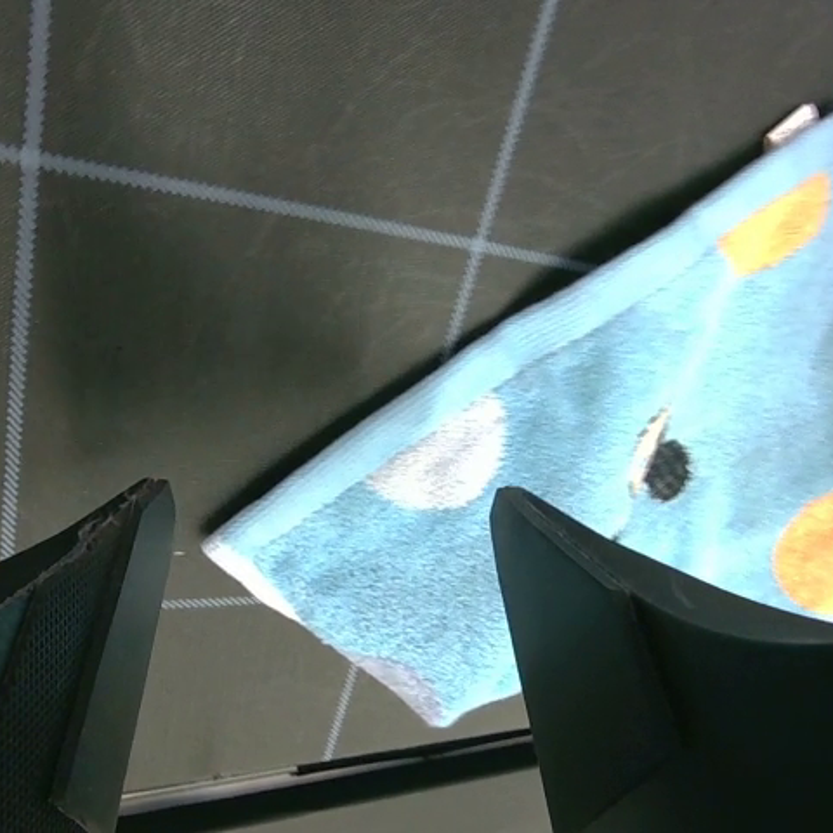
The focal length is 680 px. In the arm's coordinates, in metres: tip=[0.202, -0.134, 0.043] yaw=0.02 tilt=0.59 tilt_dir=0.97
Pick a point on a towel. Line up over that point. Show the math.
Towel: at (689, 400)
Spot straight below the gripper: (286, 443)
Offset right in the image ≈ 0.130 m
Offset up in the image ≈ -0.003 m
Image right, in the arm's axes = (cos(yaw), sin(yaw)) = (cos(0.02), sin(0.02)) = (1.000, 0.020)
Image up, in the arm's axes = (-sin(yaw), cos(yaw)) = (-0.020, 1.000)
Move = offset right × image right + offset up × image up = 0.130 × (1.000, 0.020) + (-0.003) × (-0.020, 1.000) = (0.130, 0.000) m
Goal = tip + move = (0.202, -0.134) + (0.130, 0.000) = (0.332, -0.134) m
Distance to move = √(0.130² + 0.000²) = 0.130 m
Lined up to begin with (within 0.02 m)? 0.130 ≥ 0.02, so no
